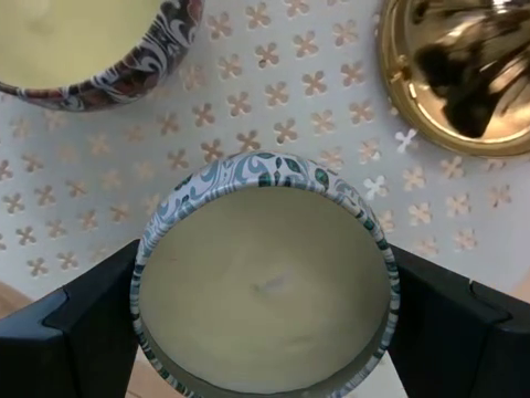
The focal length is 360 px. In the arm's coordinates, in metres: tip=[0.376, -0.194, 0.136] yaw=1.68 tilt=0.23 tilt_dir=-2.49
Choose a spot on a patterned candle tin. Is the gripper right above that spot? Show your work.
Patterned candle tin: at (266, 272)
Going straight down, the gripper lands at: (263, 261)
Offset right in the image ≈ 0.001 m
Offset up in the image ≈ 0.005 m, after correcting for the viewing angle (in raw pixels, the point is below the landing spot)
Image right, in the arm's axes = (cos(yaw), sin(yaw)) = (cos(1.68), sin(1.68)) = (-0.109, 0.994)
Image up, in the arm's axes = (-sin(yaw), cos(yaw)) = (-0.994, -0.109)
Move = offset right · image right + offset up · image up = 0.001 · (-0.109, 0.994) + 0.005 · (-0.994, -0.109) = (-0.005, 0.000) m
Target = tip + move = (0.376, -0.194) + (-0.005, 0.000) = (0.371, -0.194) m
Length of the move = √((-0.005)² + 0.000²) = 0.005 m
Lined up (within 0.02 m)? 0.005 < 0.02, so yes
